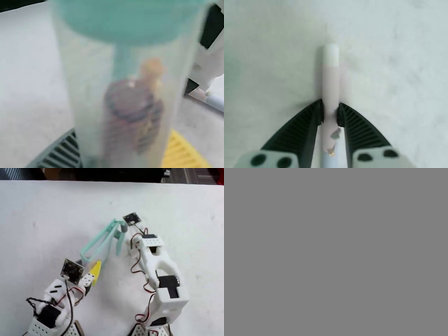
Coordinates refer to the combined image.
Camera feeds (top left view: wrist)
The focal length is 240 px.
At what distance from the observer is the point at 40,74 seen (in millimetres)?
318

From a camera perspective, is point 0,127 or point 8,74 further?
point 8,74

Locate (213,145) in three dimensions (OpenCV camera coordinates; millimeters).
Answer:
(98, 59, 236)

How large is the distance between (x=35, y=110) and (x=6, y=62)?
103mm

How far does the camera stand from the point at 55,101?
0.28 meters

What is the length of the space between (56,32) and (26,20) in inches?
2.53

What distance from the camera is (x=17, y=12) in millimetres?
424

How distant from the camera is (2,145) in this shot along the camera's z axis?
25.0 cm

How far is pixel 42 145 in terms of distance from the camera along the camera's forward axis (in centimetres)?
24.7

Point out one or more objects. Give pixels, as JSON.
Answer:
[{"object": "pouch", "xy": [127, 14]}]

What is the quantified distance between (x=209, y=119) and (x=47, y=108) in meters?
0.18

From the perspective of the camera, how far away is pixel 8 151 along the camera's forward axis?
0.24m

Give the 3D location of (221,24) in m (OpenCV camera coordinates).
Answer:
(0.086, -0.047, 0.189)

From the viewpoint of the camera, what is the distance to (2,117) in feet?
0.90

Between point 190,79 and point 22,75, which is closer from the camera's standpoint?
point 190,79

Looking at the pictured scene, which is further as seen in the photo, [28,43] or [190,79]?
[28,43]

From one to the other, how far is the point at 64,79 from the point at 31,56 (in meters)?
0.07

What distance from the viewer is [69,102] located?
275mm
